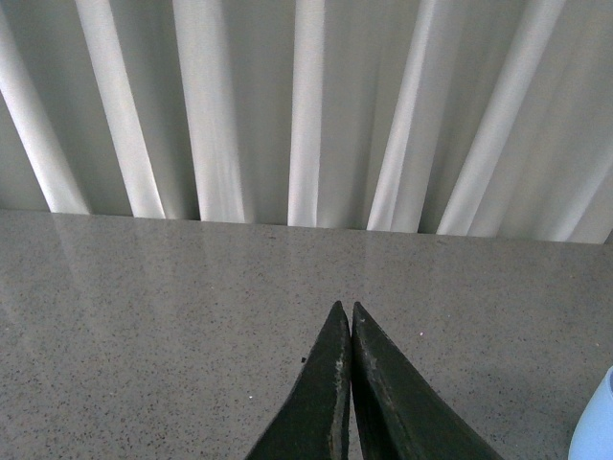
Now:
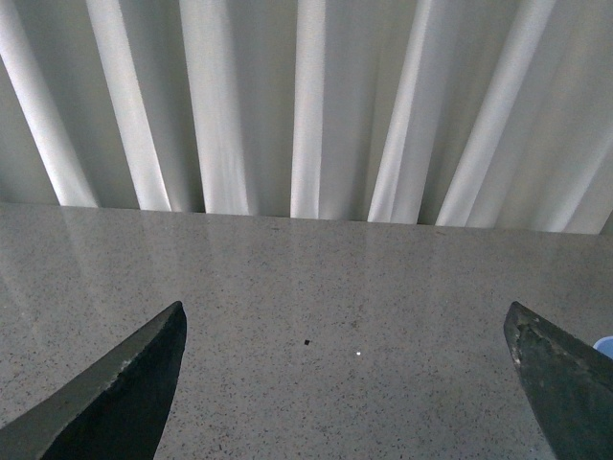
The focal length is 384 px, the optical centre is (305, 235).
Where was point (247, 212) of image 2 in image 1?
[243, 219]
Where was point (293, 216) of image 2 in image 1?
[290, 224]
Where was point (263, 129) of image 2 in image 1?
[260, 135]
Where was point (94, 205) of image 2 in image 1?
[85, 212]
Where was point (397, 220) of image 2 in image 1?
[397, 229]
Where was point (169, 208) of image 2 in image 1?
[162, 215]
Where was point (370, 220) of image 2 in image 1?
[369, 229]
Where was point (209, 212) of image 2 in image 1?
[204, 219]
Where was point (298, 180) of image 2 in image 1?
[295, 188]
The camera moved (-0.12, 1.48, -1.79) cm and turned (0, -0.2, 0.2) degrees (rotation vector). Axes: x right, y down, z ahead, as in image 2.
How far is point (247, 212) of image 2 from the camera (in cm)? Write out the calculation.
Match in image 1: (243, 219)
Lens distortion: small
With the camera's turn undone = (243, 219) rotated by (0, 0.2, -0.2) degrees = (244, 219)
Disparity in y = 219 − 212 = 7 px, too small to triangulate
Depth by eye ≈ 67.1 cm
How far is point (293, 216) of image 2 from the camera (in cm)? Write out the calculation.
Match in image 1: (290, 224)
Lens distortion: small
With the camera's turn undone = (290, 224) rotated by (0, 0.2, -0.2) degrees = (291, 224)
Disparity in y = 224 − 216 = 8 px, too small to triangulate
Depth by eye ≈ 67.3 cm
